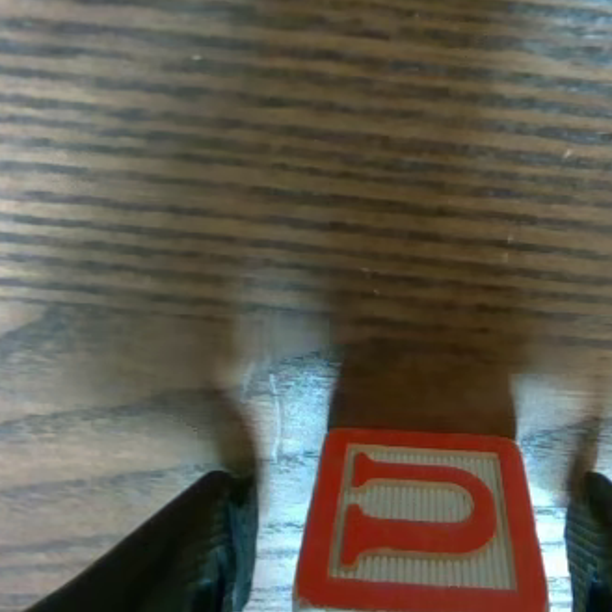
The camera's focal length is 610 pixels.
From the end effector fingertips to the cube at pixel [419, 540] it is 2.0 cm.
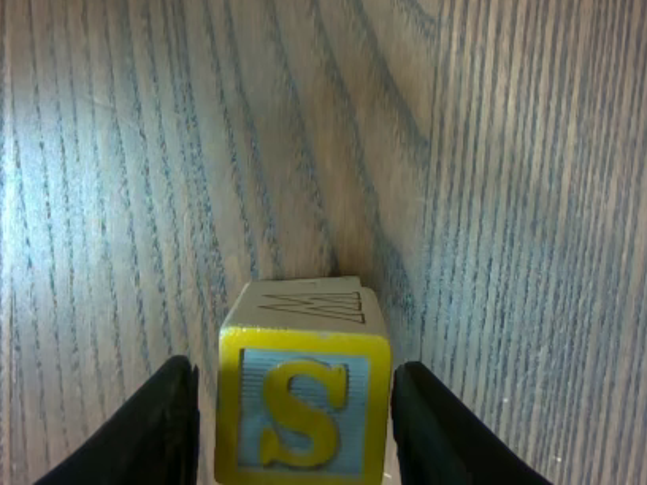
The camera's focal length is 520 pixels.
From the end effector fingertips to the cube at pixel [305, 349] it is 1.4 cm.
